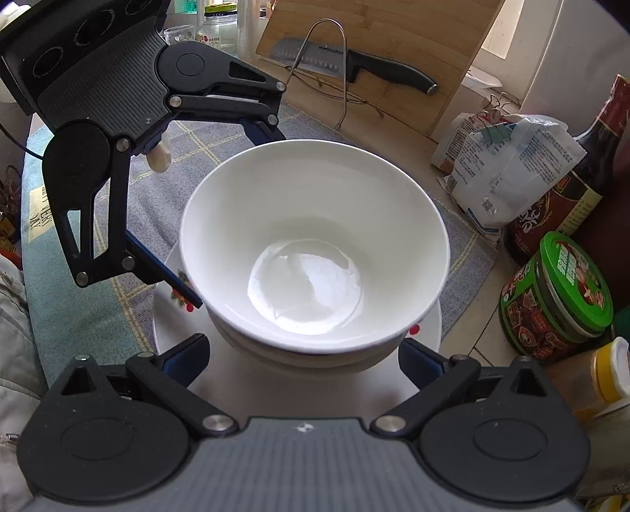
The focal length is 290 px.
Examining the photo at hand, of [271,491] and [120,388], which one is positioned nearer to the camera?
[271,491]

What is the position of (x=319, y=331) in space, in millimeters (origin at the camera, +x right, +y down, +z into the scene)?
(6, 28, 130)

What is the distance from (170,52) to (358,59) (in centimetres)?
26.1

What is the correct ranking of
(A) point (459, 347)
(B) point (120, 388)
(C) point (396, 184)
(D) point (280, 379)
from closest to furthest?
(B) point (120, 388) → (C) point (396, 184) → (D) point (280, 379) → (A) point (459, 347)

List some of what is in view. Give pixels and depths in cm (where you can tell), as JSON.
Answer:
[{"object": "cutting board", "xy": [397, 33], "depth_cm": 26.2}, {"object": "plate", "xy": [165, 327]}, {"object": "knife", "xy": [354, 63], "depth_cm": 30.1}]

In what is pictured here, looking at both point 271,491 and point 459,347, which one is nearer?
point 271,491

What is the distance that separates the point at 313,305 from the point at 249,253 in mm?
40

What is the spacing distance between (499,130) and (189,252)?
29.7 cm

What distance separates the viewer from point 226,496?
0.119ft

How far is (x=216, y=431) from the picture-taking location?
0.175ft

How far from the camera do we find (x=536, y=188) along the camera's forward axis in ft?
0.663

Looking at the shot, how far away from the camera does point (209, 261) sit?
0.384ft

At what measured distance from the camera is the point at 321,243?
151mm

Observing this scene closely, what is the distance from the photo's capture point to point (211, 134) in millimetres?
337

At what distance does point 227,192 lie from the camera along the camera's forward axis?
0.406ft

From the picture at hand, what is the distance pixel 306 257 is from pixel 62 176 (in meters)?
0.139

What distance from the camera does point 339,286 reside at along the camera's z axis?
0.142 m

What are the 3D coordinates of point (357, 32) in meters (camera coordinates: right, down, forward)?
(0.070, -0.318, 0.292)
